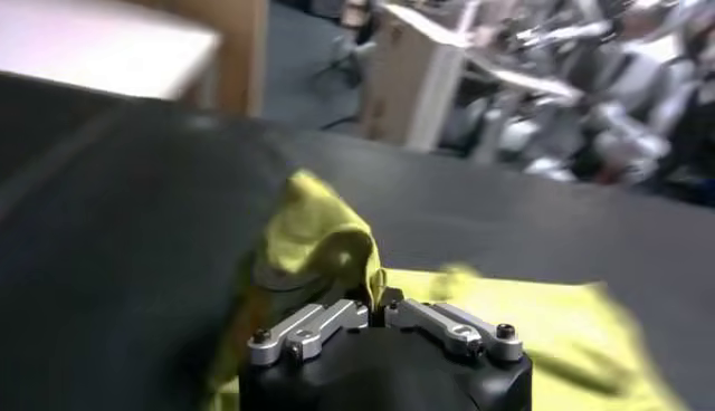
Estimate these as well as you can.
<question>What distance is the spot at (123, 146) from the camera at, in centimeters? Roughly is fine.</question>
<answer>45 cm</answer>
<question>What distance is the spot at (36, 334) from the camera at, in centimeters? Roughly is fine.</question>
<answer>25 cm</answer>
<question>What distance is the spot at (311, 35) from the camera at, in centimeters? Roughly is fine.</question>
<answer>468 cm</answer>
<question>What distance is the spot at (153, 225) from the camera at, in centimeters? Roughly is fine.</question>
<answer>36 cm</answer>
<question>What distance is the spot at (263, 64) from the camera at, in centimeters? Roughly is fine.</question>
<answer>332 cm</answer>
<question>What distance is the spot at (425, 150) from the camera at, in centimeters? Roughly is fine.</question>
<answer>136 cm</answer>
